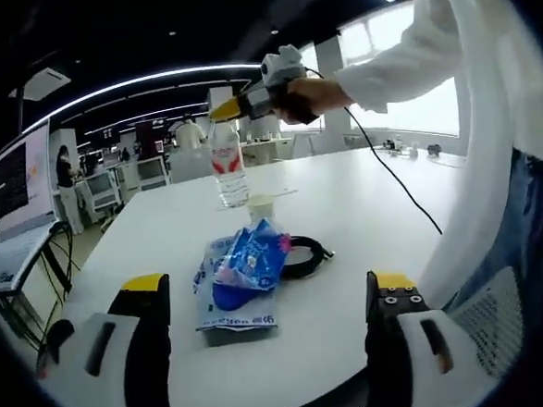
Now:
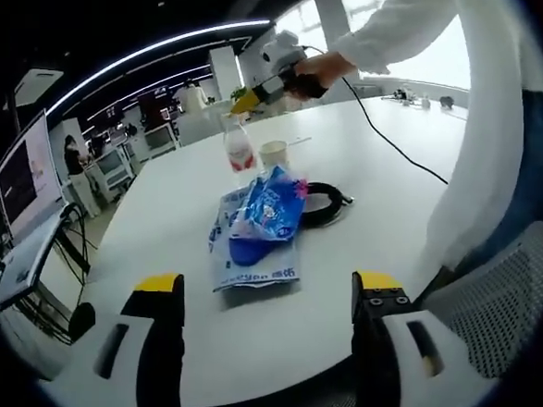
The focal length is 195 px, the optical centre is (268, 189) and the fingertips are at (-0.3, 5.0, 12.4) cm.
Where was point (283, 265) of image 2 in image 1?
[263, 312]
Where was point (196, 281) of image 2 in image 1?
[180, 318]
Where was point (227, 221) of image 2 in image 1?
[211, 267]
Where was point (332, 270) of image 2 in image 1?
[310, 320]
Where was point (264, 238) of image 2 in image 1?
[246, 287]
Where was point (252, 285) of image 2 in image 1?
[233, 328]
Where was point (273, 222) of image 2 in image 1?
[256, 272]
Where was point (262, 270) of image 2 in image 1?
[243, 316]
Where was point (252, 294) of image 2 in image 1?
[233, 337]
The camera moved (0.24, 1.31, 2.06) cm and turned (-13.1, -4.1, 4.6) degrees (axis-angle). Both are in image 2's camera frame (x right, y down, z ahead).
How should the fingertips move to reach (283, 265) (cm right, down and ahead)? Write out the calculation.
In image 1: (263, 312)
Lens distortion: too large to triangulate
Depth ≈ 23.4 cm
Right of the camera ≈ 2.0 cm
Down from the camera ≈ 9.6 cm
From the fingertips = (right, down, depth) − fingertips = (2.0, 9.6, 23.4) − (-0.3, 5.0, 12.4) = (2.3, 4.6, 11.0) cm
If I closed now, would that point be between the fingertips? no
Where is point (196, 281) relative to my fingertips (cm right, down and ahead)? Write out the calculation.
In image 1: (180, 318)
Lens distortion: too large to triangulate
Depth ≈ 24.5 cm
Right of the camera ≈ -10.3 cm
Down from the camera ≈ 13.3 cm
From the fingertips = (right, down, depth) − fingertips = (-10.3, 13.3, 24.5) − (-0.3, 5.0, 12.4) = (-10.0, 8.3, 12.1) cm
If I closed now, would that point be between the fingertips? no
